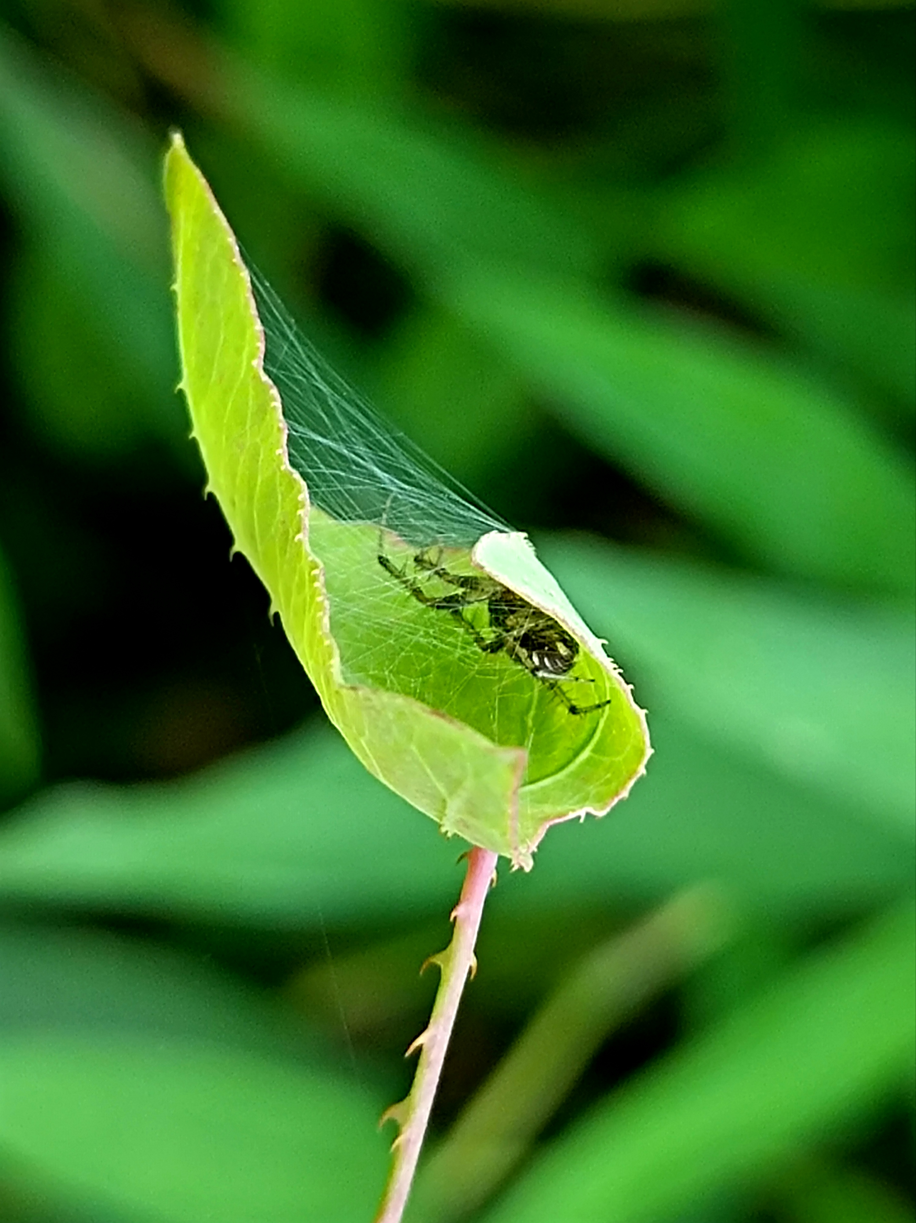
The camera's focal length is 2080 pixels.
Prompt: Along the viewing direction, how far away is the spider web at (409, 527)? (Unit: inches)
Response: 5

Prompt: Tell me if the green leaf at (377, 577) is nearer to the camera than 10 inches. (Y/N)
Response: Y

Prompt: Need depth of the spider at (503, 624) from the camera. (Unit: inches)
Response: 4

